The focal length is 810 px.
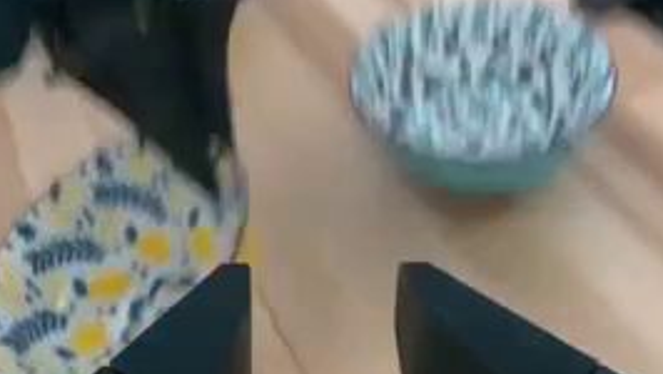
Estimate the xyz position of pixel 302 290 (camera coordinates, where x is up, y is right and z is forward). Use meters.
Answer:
(-0.048, -0.014, 0.375)

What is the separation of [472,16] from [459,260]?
0.437ft

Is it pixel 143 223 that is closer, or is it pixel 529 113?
pixel 143 223

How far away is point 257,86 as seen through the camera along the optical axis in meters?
0.49

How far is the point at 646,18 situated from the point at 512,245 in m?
0.20

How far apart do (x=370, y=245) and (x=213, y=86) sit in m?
0.12

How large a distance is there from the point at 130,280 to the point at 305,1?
0.27 m

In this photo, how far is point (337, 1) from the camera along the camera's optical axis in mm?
543

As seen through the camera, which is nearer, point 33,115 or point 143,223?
point 143,223

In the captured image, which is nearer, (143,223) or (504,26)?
(143,223)

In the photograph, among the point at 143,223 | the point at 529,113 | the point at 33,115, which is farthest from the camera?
the point at 33,115

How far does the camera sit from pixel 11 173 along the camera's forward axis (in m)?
0.45

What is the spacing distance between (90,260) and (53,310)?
0.089 ft

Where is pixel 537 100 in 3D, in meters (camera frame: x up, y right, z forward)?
(0.044, 0.104, 0.423)

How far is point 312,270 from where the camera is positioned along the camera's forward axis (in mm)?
383

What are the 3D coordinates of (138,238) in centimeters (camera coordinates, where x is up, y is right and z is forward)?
(-2.3, -8.7, 35.6)

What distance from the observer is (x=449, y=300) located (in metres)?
0.10

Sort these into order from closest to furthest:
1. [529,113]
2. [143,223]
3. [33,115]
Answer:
1. [143,223]
2. [529,113]
3. [33,115]

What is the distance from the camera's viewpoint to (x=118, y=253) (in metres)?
0.35

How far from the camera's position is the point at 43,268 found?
34.9 centimetres

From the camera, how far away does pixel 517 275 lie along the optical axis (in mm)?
371

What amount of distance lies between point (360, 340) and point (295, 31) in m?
0.24

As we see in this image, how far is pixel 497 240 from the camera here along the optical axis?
0.39 m
